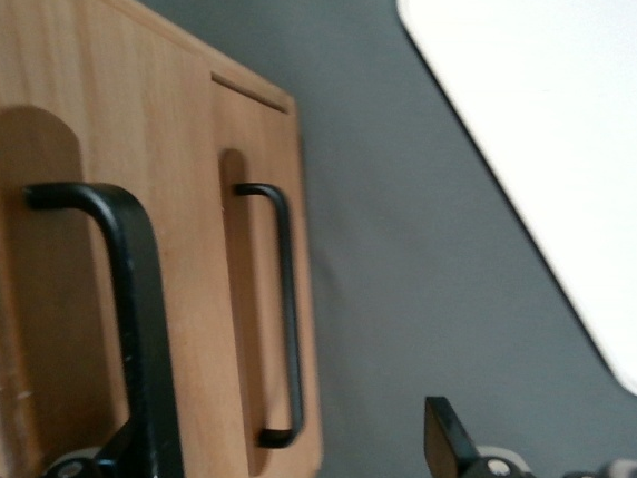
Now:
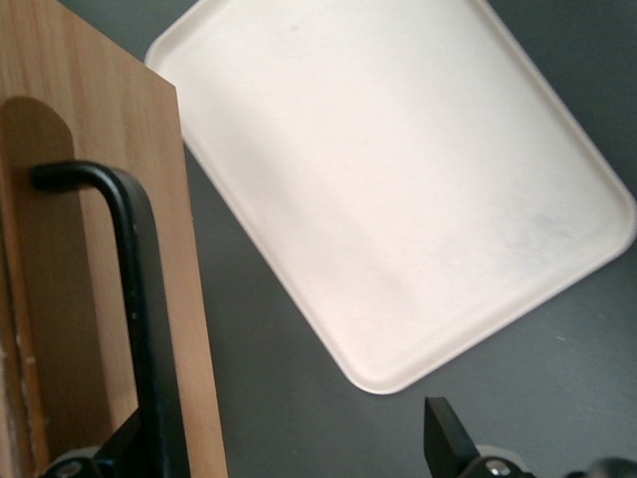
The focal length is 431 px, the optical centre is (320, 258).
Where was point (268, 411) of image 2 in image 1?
[501, 399]
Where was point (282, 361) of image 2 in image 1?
[526, 346]
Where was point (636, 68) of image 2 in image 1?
out of view
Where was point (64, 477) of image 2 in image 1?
on the gripper
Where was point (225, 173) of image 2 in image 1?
[485, 124]
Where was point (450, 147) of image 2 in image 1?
out of view
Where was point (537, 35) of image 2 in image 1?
out of view
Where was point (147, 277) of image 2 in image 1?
moved
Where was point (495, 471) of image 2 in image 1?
on the gripper
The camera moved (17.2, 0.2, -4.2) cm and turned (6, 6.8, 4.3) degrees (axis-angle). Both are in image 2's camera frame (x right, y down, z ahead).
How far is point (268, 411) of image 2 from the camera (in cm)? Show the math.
In image 1: (501, 399)
Lens distortion: small
With the camera's turn undone = (501, 399) rotated by (-6, -6.8, -4.3) degrees = (461, 431)
Shift in x = 461 - 268 = 193 px
Pixels from centre = 461 - 320 = 141 px
Depth = (focal length × move right - pixels from centre × move ahead) / shift = (431 × 17.2 - 141 × (-4.2)) / 193 = (7413.2 - (-592.2)) / 193 = 8005.4 / 193 = 41.5 cm
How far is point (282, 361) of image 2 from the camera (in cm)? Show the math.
In image 1: (526, 346)
Lens distortion: small
With the camera's turn undone = (526, 346) rotated by (-6, -6.8, -4.3) degrees = (478, 375)
Shift in x = 478 - 282 = 196 px
Pixels from centre = 478 - 320 = 158 px
Depth = (focal length × move right - pixels from centre × move ahead) / shift = (431 × 17.2 - 158 × (-4.2)) / 196 = (7413.2 - (-663.6)) / 196 = 8076.8 / 196 = 41.2 cm
